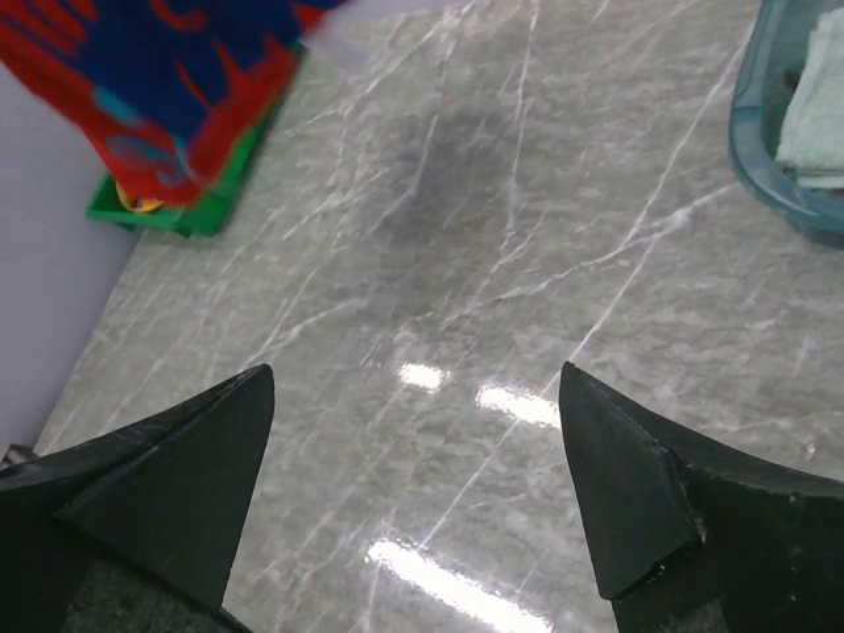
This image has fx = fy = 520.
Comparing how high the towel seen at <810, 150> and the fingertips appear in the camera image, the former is higher.
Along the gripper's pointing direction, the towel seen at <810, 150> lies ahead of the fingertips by 193 millimetres.
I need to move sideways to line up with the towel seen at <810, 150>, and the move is 231 millimetres to the right.
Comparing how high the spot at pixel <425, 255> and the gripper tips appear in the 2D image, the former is higher.
